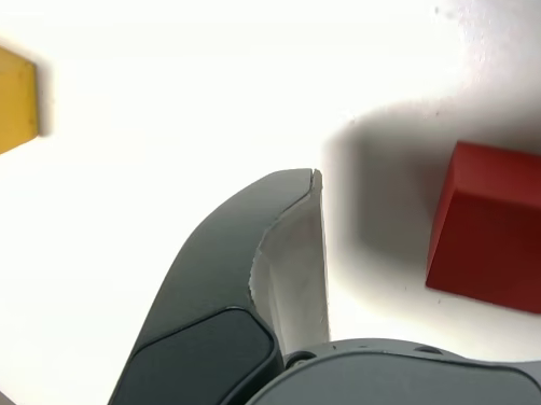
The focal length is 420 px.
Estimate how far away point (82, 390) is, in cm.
36.0
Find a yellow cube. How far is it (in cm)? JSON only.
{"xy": [3, 99], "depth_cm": 18.7}
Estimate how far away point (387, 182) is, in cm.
17.4
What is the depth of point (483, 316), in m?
0.196
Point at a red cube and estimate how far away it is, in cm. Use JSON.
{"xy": [509, 224], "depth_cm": 12.4}
